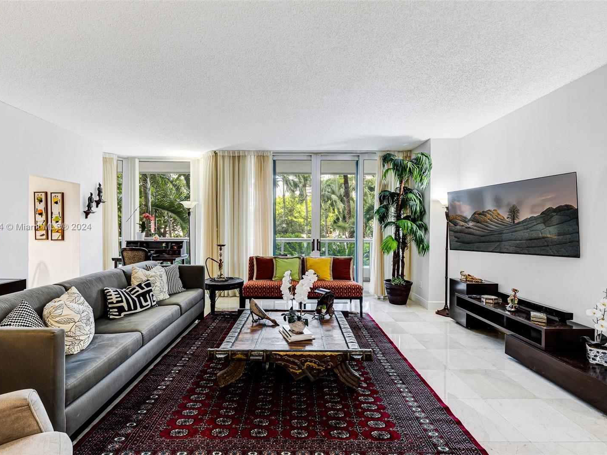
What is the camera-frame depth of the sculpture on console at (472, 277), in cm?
456.6
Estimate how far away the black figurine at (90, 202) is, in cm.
552.7
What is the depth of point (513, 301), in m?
3.70
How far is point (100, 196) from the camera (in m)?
5.76
